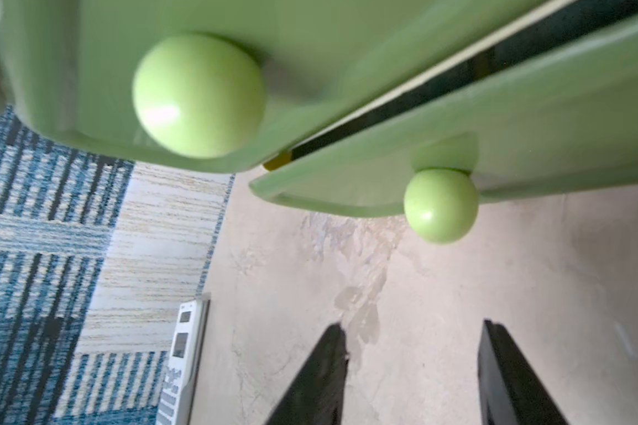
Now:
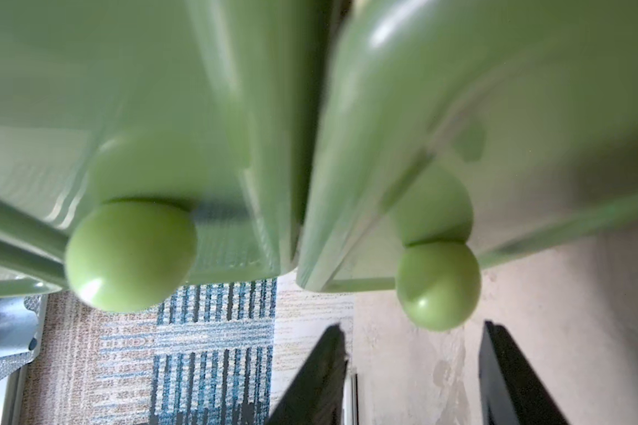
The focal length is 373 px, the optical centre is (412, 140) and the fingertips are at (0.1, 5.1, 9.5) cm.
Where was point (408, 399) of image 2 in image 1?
[293, 322]
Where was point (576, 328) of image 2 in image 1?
[519, 263]
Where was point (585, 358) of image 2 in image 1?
[523, 285]
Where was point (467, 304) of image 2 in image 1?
[464, 226]
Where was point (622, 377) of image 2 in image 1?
[555, 299]
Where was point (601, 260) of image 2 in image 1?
[558, 214]
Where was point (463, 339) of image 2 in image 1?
[387, 269]
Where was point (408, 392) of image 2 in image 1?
[294, 316]
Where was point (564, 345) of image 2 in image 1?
[503, 275]
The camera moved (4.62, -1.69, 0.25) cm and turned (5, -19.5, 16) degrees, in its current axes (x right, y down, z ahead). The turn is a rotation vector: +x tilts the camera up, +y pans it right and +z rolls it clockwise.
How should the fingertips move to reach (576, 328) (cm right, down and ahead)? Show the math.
Same point in image 1: (519, 263)
Lens distortion: small
Corrected for the turn = (519, 263) rotated by (-5, 19.5, -16) degrees = (729, 266)
Parallax in x = 729 - 576 = 153 px
Pixels from centre = 729 - 412 = 317 px
Depth = (focal length × move right - pixels from centre × move ahead) / parallax = (373 × 4.62 - 317 × 0.25) / 153 = (1723.26 - 79.25) / 153 = 1644.01 / 153 = 10.7 cm
Right of the camera ≈ 4.7 cm
Down from the camera ≈ 5.0 cm
From the fingertips = (right, down, depth) - fingertips = (4.7, 5.0, 10.7) - (0.1, 5.1, 9.5) = (4.6, -0.1, 1.2) cm
Between the fingers? maybe
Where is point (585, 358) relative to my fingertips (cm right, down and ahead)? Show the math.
Same point in image 1: (523, 285)
Lens distortion: small
Corrected for the turn = (523, 285) rotated by (-5, 19.5, -16) degrees = (745, 293)
Parallax in x = 745 - 585 = 160 px
Pixels from centre = 745 - 412 = 333 px
Depth = (focal length × move right - pixels from centre × move ahead) / parallax = (373 × 4.62 - 333 × 0.25) / 160 = (1723.26 - 83.25) / 160 = 1640.01 / 160 = 10.3 cm
Right of the camera ≈ 4.7 cm
Down from the camera ≈ 5.7 cm
From the fingertips = (right, down, depth) - fingertips = (4.7, 5.7, 10.3) - (0.1, 5.1, 9.5) = (4.6, 0.6, 0.8) cm
Between the fingers? maybe
